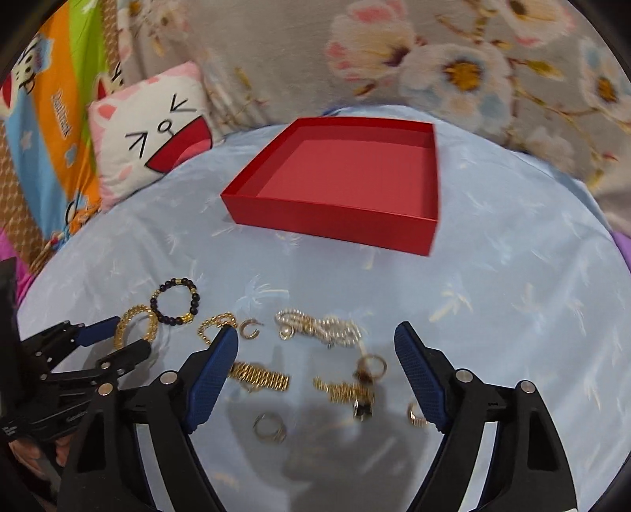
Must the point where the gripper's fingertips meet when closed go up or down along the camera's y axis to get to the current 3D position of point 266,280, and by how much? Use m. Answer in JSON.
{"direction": "up", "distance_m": 0.021}

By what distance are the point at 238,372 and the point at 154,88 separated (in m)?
0.68

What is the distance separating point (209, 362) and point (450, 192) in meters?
0.33

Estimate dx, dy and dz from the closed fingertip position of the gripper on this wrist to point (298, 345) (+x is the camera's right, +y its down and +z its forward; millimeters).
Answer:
(-16, 26, 51)

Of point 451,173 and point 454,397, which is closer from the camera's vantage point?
point 454,397

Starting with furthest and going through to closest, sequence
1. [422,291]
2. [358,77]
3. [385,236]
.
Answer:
1. [358,77]
2. [385,236]
3. [422,291]

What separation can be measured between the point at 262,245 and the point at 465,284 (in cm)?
21.4

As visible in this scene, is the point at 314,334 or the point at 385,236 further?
the point at 385,236

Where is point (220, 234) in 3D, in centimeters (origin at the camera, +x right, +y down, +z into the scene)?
(-12.3, -3.8, 29.2)

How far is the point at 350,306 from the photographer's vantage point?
200 mm

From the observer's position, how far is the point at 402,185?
300 mm

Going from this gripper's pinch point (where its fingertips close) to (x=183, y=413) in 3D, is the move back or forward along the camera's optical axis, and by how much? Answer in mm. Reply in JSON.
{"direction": "back", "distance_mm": 71}

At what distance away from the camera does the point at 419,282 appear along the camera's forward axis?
0.683 feet

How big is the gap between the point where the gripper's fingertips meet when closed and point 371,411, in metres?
0.07

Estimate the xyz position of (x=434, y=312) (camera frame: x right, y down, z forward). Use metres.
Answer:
(0.098, 0.040, 0.185)

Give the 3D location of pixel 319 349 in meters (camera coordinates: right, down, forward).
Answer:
(0.002, 0.064, 0.177)

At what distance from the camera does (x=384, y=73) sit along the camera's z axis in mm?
337

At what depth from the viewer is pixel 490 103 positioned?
0.922ft

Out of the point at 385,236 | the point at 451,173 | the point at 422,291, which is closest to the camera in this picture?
the point at 422,291

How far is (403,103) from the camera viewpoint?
14.90 inches

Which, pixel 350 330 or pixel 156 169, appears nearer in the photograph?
pixel 350 330

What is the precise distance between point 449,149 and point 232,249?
0.36 meters

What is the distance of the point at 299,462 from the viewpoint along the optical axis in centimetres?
11.8

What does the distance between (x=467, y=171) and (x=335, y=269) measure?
26.4 cm

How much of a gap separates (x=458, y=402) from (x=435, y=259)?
18.4 centimetres

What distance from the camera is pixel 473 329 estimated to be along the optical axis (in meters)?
0.17

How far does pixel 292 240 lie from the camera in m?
0.27
